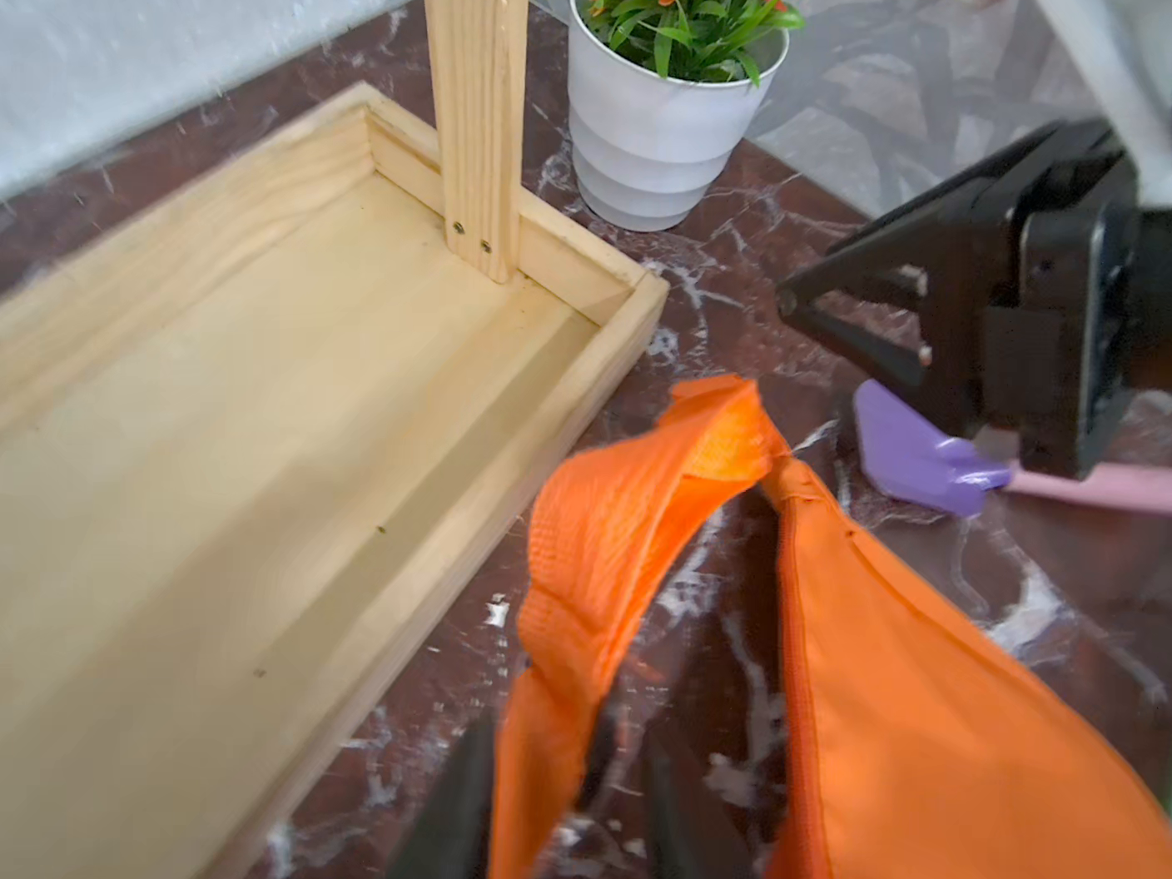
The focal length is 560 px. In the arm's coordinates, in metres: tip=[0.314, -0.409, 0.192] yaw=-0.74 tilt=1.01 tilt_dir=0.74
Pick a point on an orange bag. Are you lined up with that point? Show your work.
Orange bag: at (908, 787)
Where the gripper would land if lowered straight down: (514, 768)
Gap right in the picture ~ 0.160 m
Gap up in the picture ~ -0.007 m
Picture right, in the arm's axes = (cos(yaw), sin(yaw)) = (cos(-0.74), sin(-0.74)) = (0.738, -0.674)
Picture up, in the arm's axes = (-sin(yaw), cos(yaw)) = (0.674, 0.738)
Move = gap right * picture right + gap up * picture up = 0.160 * (0.738, -0.674) + (-0.007) * (0.674, 0.738) = (0.113, -0.113) m
Target = tip + move = (0.314, -0.409) + (0.113, -0.113) = (0.427, -0.522) m
Distance to move = sqrt(0.113**2 + (-0.113)**2) = 0.160 m
Lined up (within 0.02 m)? 0.160 >= 0.02, so no
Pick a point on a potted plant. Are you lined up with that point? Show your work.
Potted plant: at (681, 24)
Where the gripper would land if lowered straight down: (514, 768)
Gap right in the picture ~ 0.061 m
Gap up in the picture ~ 0.298 m
Picture right, in the arm's axes = (cos(yaw), sin(yaw)) = (cos(-0.74), sin(-0.74)) = (0.738, -0.674)
Picture up, in the arm's axes = (-sin(yaw), cos(yaw)) = (0.674, 0.738)
Move = gap right * picture right + gap up * picture up = 0.061 * (0.738, -0.674) + 0.298 * (0.674, 0.738) = (0.246, 0.179) m
Target = tip + move = (0.314, -0.409) + (0.246, 0.179) = (0.560, -0.230) m
Distance to move = sqrt(0.246**2 + 0.179**2) = 0.304 m
Lined up (within 0.02 m)? 0.304 >= 0.02, so no
